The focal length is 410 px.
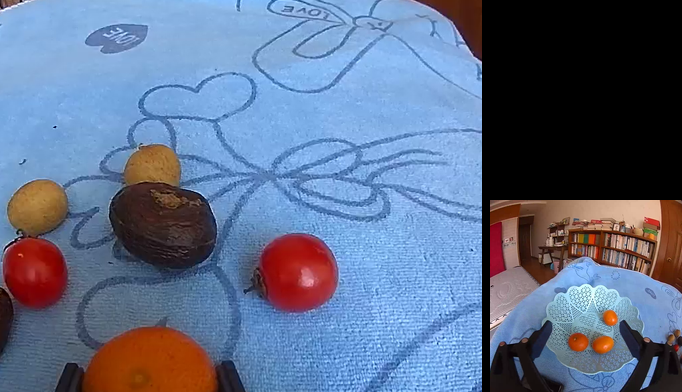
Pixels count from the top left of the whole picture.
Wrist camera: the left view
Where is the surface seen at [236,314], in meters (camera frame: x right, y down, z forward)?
(-0.001, 0.042, 0.142)

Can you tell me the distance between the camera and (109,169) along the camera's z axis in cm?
20.8

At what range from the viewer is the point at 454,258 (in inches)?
6.49

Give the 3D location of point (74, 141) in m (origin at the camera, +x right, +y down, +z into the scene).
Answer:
(-0.097, -0.035, 0.231)

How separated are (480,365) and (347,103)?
179 mm

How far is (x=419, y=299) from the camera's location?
0.149 metres

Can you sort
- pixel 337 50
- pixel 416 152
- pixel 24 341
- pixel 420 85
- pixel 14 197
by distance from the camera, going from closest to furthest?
1. pixel 24 341
2. pixel 14 197
3. pixel 416 152
4. pixel 420 85
5. pixel 337 50

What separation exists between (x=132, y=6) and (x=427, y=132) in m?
0.344

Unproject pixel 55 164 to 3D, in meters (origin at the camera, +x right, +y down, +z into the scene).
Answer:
(-0.102, -0.020, 0.215)

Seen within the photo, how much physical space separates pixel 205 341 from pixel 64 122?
18.1 cm

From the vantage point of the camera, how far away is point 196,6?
1.392ft

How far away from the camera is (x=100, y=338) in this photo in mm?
133

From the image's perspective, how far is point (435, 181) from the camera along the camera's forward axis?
8.04 inches

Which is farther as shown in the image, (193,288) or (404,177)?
(404,177)

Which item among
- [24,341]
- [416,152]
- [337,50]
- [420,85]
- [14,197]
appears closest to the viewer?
[24,341]

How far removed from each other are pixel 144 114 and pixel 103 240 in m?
0.105

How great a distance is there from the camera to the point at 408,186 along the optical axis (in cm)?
20.0

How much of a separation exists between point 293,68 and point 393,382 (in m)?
0.225

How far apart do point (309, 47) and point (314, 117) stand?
10.5cm

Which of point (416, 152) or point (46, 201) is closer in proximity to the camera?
point (46, 201)

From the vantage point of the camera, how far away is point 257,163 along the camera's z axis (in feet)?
0.687

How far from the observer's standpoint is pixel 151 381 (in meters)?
0.092

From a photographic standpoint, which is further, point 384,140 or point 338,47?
point 338,47
